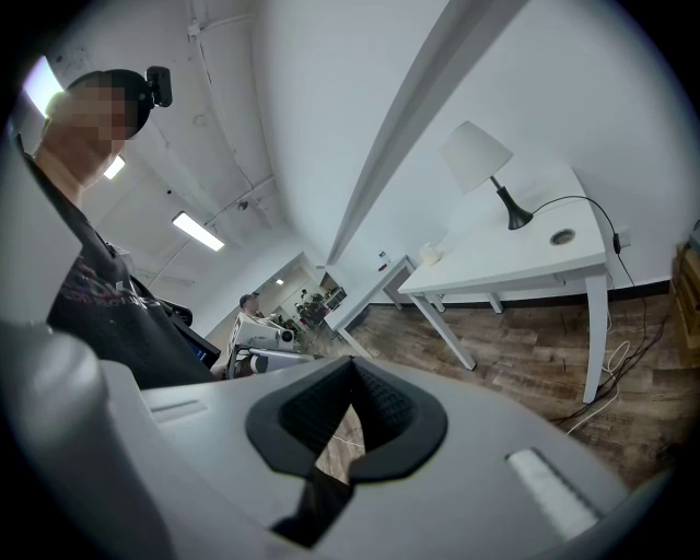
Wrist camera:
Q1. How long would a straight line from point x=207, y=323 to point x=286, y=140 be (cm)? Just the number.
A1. 383.0

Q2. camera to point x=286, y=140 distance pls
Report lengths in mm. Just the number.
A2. 1367

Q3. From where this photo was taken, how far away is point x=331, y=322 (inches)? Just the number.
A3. 60.6

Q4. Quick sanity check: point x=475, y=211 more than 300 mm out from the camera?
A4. Yep.

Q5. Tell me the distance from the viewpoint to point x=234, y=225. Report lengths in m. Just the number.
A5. 2.649

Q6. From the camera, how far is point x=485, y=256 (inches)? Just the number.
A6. 17.7

